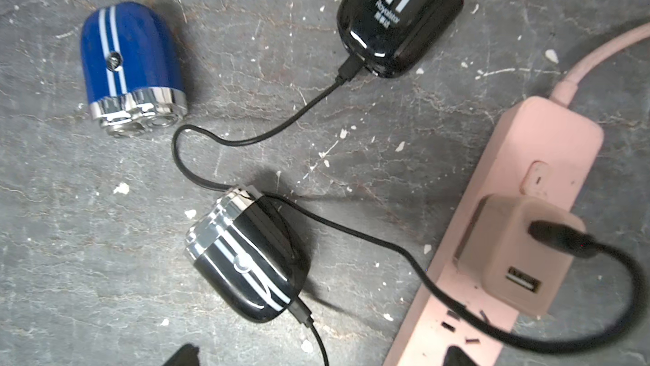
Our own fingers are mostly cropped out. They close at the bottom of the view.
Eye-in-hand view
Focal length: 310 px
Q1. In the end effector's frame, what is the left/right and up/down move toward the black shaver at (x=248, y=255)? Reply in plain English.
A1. Aligning the claw with the black shaver at (x=248, y=255) in the gripper's own frame takes 43 millimeters to the left and 21 millimeters down.

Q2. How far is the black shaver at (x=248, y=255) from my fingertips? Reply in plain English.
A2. approx 87 millimeters

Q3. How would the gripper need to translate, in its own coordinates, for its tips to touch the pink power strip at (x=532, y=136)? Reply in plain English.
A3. Travel 109 millimeters to the right, 36 millimeters up and 94 millimeters forward.

